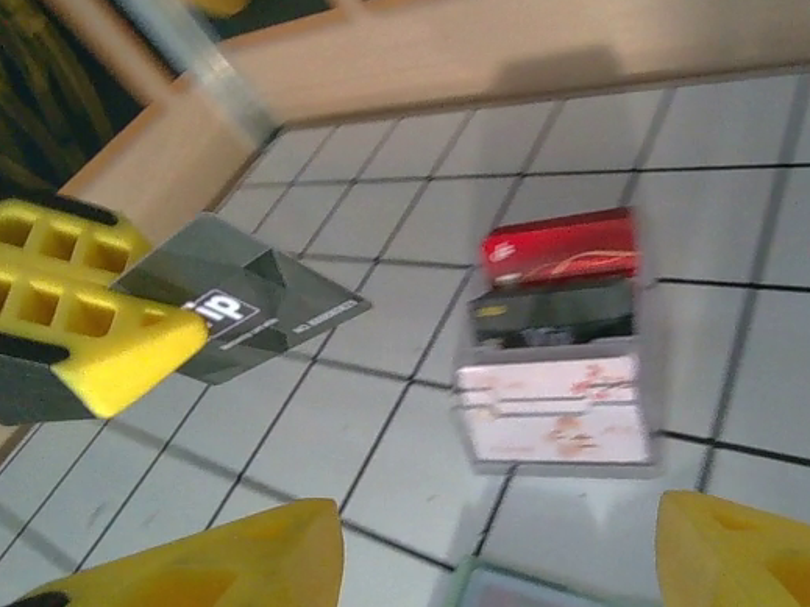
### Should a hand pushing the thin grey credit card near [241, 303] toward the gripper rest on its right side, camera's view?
no

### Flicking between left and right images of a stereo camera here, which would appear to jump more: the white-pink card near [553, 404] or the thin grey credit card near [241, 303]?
the thin grey credit card

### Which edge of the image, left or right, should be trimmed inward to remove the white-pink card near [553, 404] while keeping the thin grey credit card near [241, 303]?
right

